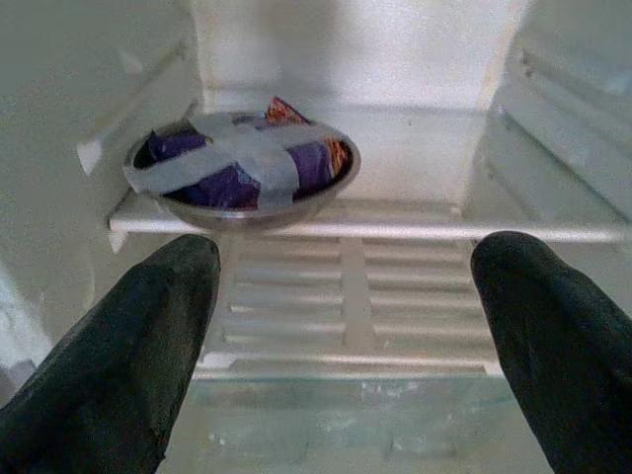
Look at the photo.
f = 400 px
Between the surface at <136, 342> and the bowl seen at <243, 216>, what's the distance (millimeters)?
177 millimeters.

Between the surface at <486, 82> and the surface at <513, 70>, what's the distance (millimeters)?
28 millimeters.

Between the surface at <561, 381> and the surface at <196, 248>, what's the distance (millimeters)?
77 millimeters.

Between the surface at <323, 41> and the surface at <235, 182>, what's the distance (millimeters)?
243 millimeters.

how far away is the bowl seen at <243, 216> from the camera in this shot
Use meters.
0.234 meters.

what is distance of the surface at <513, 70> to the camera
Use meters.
0.419 meters.

